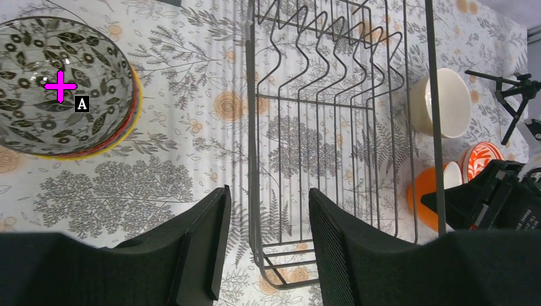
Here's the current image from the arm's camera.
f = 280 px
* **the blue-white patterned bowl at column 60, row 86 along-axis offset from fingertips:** 136 mm
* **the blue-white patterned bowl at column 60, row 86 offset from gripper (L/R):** left by 200 mm
